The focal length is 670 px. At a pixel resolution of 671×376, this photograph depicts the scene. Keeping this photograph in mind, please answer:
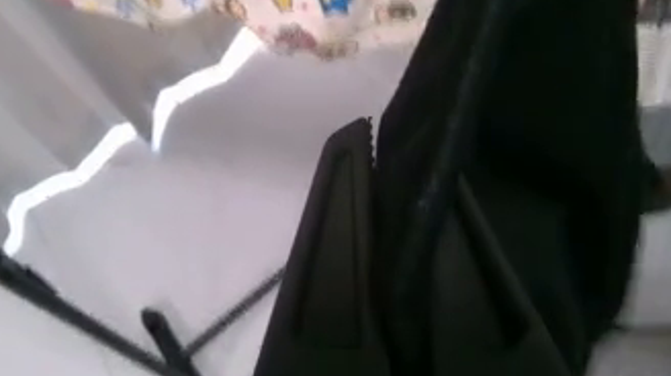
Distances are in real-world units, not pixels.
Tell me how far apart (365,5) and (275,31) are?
0.11 metres

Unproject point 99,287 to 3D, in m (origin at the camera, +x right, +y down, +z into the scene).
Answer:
(-0.489, 0.206, 1.373)

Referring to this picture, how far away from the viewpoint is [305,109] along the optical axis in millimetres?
1495

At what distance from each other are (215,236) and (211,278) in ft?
0.32

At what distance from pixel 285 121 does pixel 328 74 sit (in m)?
0.15

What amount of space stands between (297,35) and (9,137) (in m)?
0.98

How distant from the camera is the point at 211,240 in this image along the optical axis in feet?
4.51

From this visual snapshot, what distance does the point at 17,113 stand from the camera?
1.42m

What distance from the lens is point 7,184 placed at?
1.53 metres

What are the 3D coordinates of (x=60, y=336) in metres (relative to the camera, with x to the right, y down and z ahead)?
(-0.552, 0.299, 1.331)

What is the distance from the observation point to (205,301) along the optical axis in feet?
4.28

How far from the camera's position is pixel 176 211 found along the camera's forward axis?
1.43 meters

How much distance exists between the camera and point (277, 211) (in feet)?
4.51

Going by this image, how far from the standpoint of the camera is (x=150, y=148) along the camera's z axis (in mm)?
1534

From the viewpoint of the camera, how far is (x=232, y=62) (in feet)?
5.31

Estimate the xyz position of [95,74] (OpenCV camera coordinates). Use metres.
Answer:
(-0.546, -0.259, 1.489)
